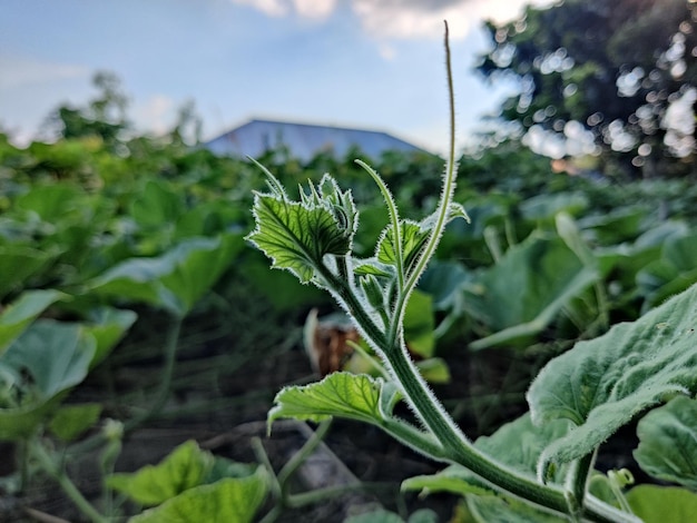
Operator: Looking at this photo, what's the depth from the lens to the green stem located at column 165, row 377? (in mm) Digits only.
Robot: 1003
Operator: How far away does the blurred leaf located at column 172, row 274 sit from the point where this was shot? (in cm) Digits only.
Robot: 95.8
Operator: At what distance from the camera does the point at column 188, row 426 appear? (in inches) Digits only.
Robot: 42.0
